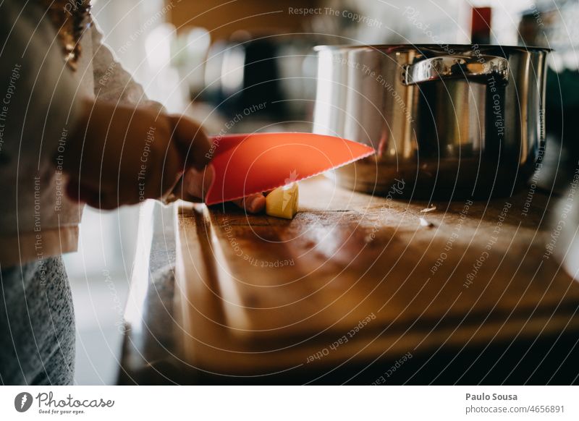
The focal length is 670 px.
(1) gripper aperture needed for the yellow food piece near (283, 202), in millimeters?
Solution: 26 millimeters
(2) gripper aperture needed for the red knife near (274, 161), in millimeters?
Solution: 44 millimeters
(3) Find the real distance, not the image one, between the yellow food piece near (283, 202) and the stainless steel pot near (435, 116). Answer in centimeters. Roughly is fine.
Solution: 14 centimeters
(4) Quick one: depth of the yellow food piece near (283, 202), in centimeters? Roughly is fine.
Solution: 54 centimeters
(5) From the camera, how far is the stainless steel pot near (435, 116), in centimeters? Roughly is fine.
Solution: 54 centimeters
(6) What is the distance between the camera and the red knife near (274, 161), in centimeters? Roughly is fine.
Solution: 56 centimeters
